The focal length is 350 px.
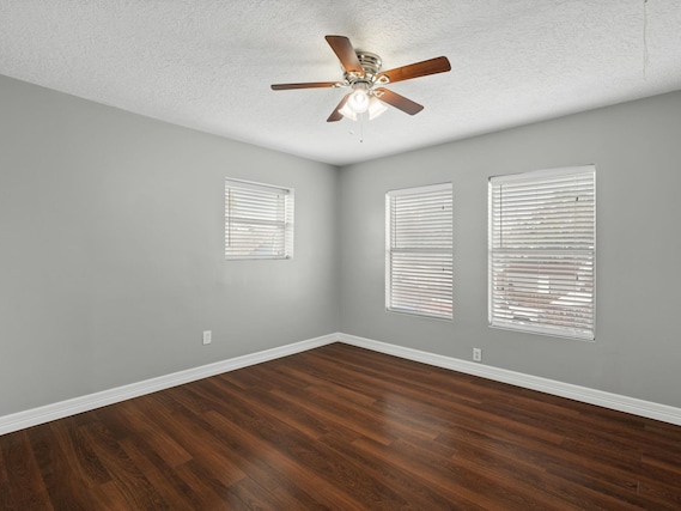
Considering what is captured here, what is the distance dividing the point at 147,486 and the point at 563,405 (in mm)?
3091

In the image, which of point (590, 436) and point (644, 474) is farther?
point (590, 436)

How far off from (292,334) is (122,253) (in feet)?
7.07

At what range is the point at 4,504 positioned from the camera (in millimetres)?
1915

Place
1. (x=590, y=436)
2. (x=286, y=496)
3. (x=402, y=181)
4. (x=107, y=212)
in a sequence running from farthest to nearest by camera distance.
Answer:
(x=402, y=181) > (x=107, y=212) > (x=590, y=436) > (x=286, y=496)

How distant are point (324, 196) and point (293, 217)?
641 mm

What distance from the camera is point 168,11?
1889mm

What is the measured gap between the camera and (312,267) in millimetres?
4818

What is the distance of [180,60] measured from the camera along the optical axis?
236 cm

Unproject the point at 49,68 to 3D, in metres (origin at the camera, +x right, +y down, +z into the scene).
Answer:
(-1.99, -1.28, 2.52)

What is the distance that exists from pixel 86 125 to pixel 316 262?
9.23 ft

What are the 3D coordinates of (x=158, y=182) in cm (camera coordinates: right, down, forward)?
(-171, -69, 341)

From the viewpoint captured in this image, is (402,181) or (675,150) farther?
(402,181)

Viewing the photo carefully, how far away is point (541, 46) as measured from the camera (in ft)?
6.82

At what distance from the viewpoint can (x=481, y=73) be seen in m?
2.40

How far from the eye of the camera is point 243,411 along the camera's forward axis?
2.94m

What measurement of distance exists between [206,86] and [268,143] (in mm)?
1360

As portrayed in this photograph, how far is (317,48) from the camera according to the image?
7.11ft

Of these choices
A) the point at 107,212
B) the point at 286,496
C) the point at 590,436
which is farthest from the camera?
the point at 107,212

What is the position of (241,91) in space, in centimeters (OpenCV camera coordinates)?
(-76, -127, 277)

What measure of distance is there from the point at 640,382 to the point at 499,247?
1576 mm

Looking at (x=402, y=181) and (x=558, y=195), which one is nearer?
(x=558, y=195)

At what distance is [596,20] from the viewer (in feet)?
6.07
